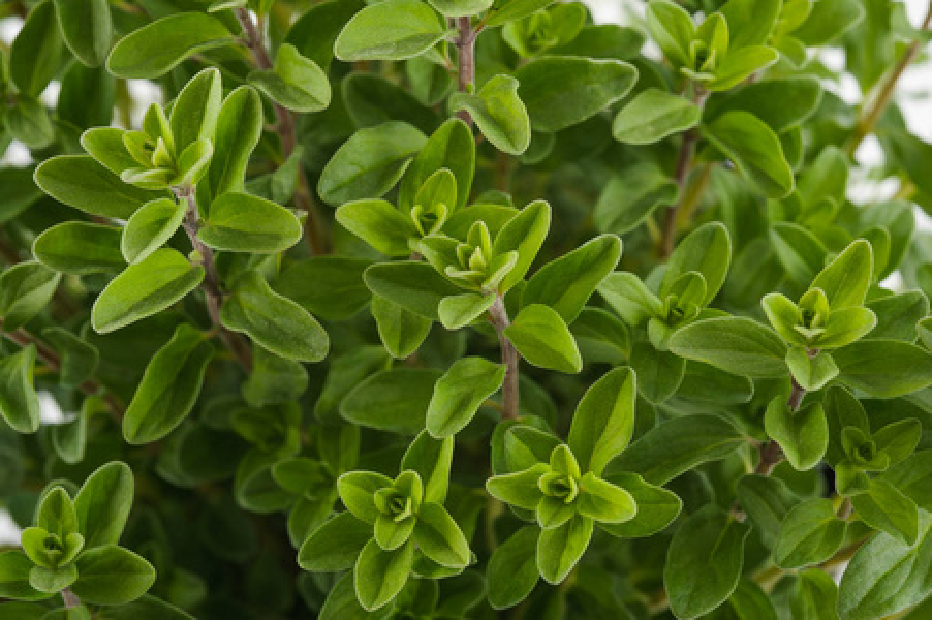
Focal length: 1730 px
range to pixel (868, 470) (meters):
0.249
the plant stem at (288, 139) z-depth (meters):
0.284
camera depth of pixel (589, 447) (meters):
0.253
farther target (pixel (912, 153), the green leaf at (678, 447)):
pixel (912, 153)
sensor-to-rosette of small leaves at (571, 488) distance (meters):
0.248
